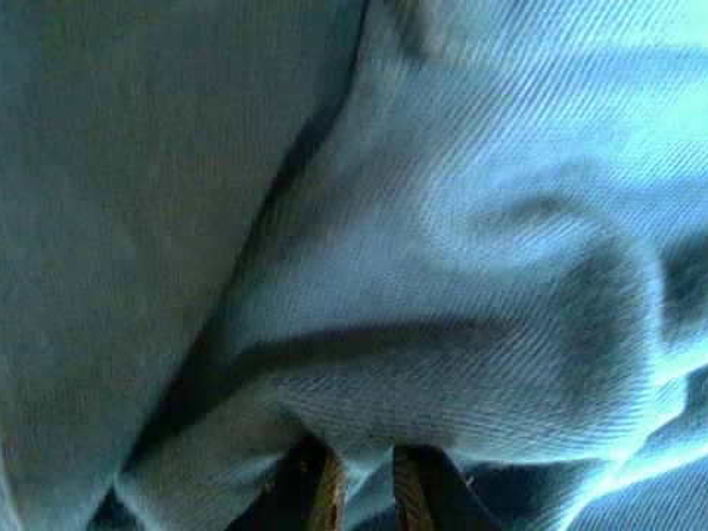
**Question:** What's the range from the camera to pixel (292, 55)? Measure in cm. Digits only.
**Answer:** 7.8

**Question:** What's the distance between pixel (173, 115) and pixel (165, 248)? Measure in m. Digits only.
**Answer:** 0.023

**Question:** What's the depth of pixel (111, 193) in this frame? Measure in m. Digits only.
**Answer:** 0.084

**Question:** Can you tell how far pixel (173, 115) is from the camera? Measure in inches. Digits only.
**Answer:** 3.2

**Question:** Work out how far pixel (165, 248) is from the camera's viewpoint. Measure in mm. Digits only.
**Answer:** 87

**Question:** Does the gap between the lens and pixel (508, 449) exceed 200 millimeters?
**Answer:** no

